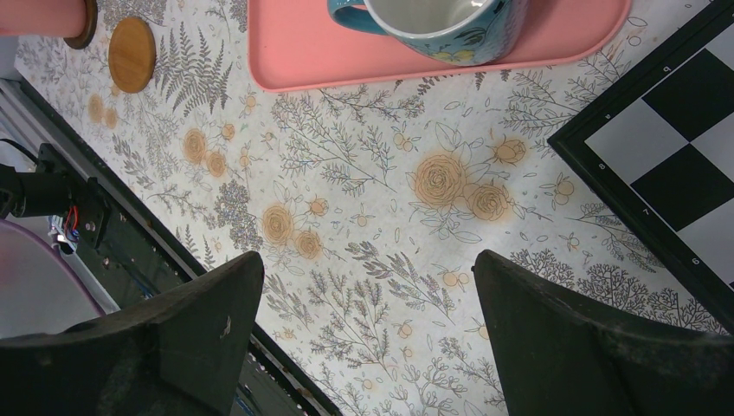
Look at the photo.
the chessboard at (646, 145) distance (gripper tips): 18.0 centimetres
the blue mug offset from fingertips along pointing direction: 9.7 centimetres
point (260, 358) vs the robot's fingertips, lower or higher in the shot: Lower
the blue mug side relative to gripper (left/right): Right
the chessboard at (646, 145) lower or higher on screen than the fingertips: Higher
